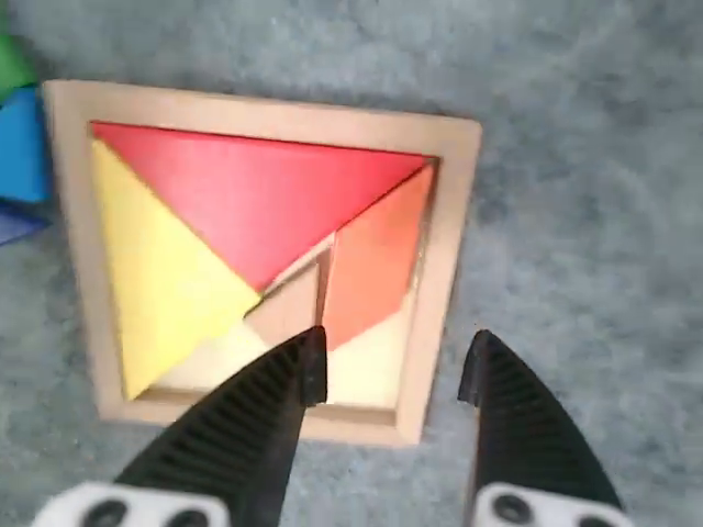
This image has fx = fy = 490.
[INFO] farther target (the spot at (x=381, y=271), the spot at (x=292, y=414)): The spot at (x=381, y=271).
[INFO] farther target (the spot at (x=33, y=486), the spot at (x=553, y=303)): The spot at (x=33, y=486).
[INFO] the spot at (x=659, y=254) camera depth: 16.3 cm.
[INFO] camera depth of the spot at (x=259, y=204): 15.0 cm.
[INFO] the spot at (x=500, y=123) depth: 14.6 cm.
[INFO] distance the spot at (x=553, y=303) to the spot at (x=33, y=486): 22.9 cm.
